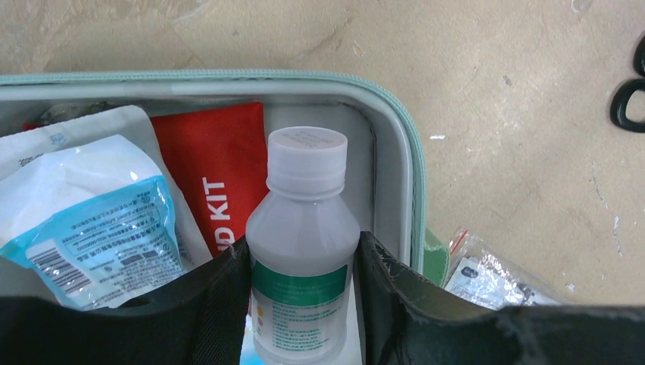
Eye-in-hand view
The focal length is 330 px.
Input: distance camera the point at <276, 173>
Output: About 114 millimetres
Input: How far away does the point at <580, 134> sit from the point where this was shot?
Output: About 206 millimetres
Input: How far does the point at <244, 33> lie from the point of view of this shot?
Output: About 191 millimetres
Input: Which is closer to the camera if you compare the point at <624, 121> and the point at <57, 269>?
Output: The point at <57, 269>
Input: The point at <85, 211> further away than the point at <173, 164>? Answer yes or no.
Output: No
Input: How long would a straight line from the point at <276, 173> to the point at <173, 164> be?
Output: About 95 millimetres
